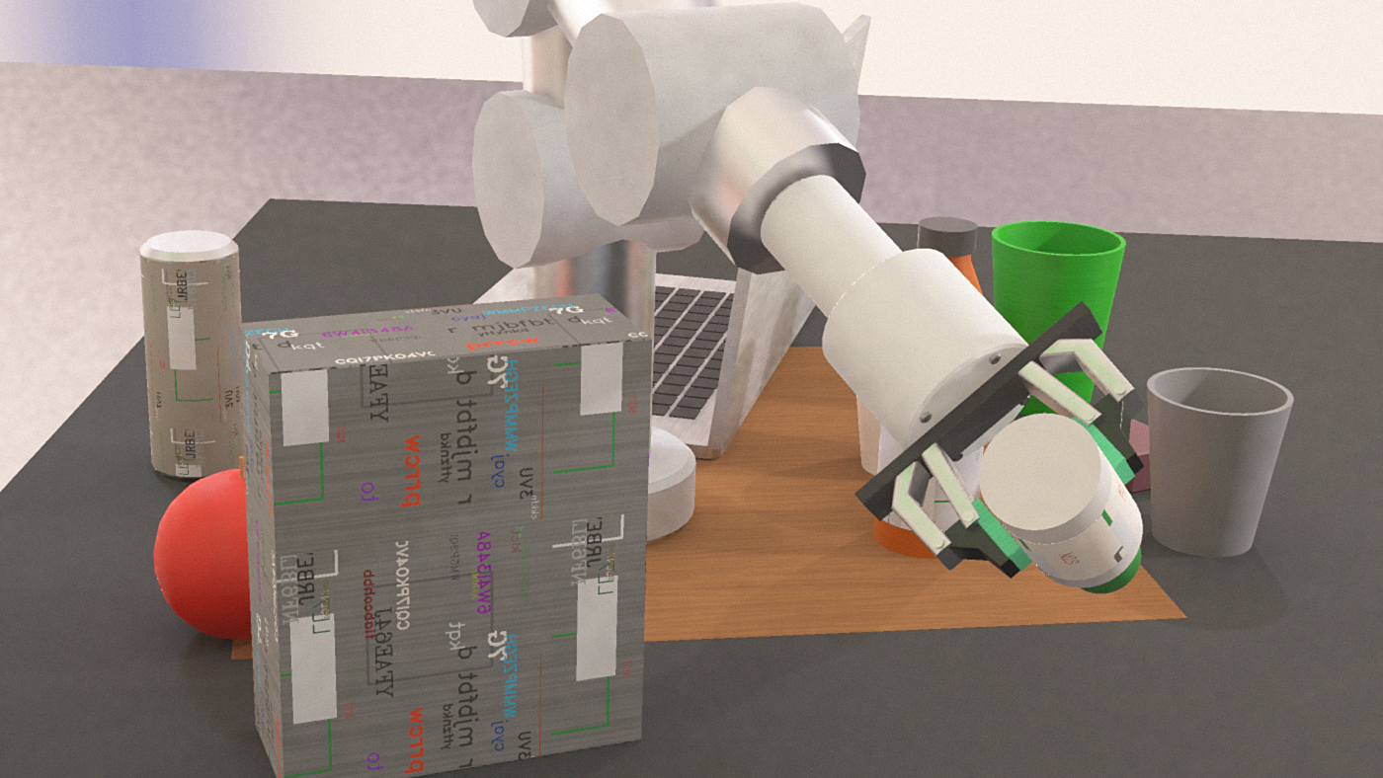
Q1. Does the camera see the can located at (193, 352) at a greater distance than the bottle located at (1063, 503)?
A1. yes

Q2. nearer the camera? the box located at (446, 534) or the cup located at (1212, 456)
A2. The box is closest.

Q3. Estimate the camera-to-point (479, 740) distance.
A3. Roughly 874 mm.

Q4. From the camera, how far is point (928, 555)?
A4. That's 1098 mm.

